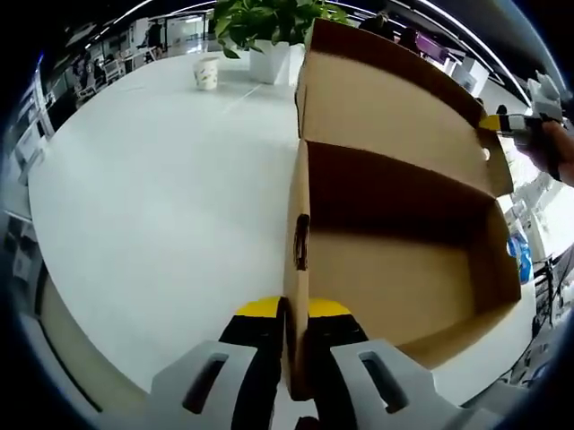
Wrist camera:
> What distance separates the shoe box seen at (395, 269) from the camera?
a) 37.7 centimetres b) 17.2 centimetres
b) 17.2 centimetres
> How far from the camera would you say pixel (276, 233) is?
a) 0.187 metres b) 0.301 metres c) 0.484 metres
a) 0.187 metres
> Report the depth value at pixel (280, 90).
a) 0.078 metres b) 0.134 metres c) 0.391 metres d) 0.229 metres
c) 0.391 metres
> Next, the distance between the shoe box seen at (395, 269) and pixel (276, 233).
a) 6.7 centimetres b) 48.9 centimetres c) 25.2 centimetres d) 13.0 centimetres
d) 13.0 centimetres
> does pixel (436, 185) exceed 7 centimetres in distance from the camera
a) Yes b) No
a) Yes
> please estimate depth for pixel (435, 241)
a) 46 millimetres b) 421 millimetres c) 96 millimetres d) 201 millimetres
d) 201 millimetres
